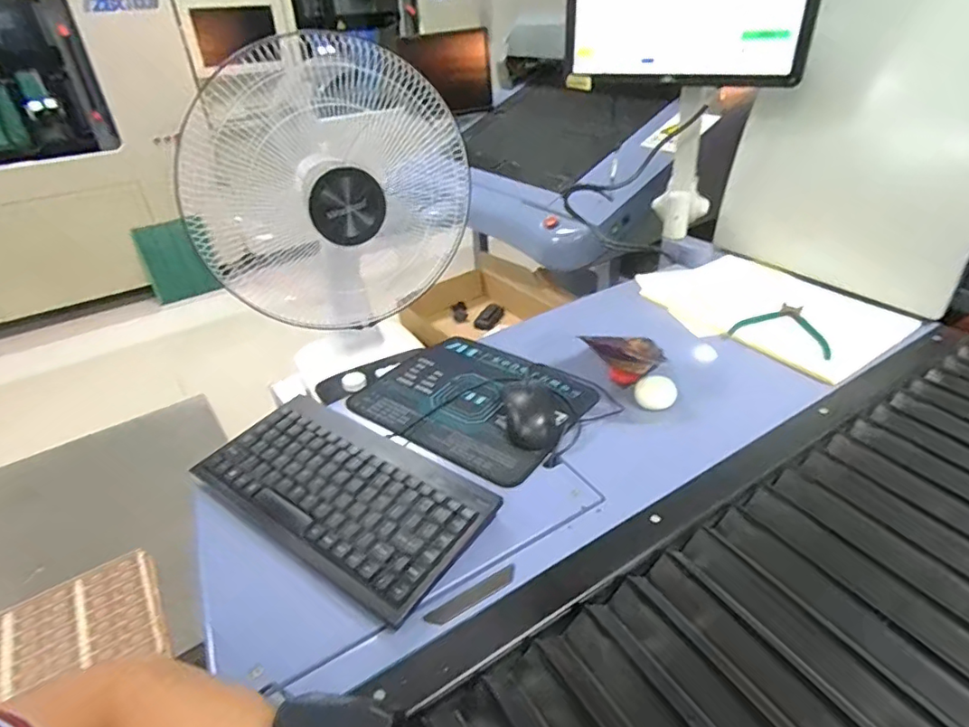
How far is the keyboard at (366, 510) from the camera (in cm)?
52.8
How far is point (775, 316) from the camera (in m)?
0.767
